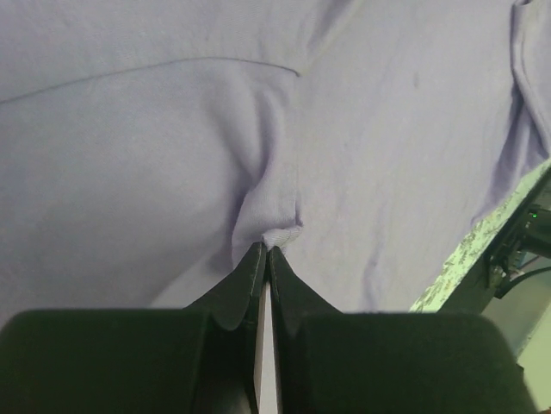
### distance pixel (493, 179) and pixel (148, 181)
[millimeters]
362 millimeters

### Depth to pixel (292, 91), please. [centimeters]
16.3 centimeters

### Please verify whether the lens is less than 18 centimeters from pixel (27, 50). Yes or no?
Yes

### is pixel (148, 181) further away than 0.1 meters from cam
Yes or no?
Yes

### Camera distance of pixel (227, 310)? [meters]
0.077 meters

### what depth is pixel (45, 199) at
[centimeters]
11.4 centimeters

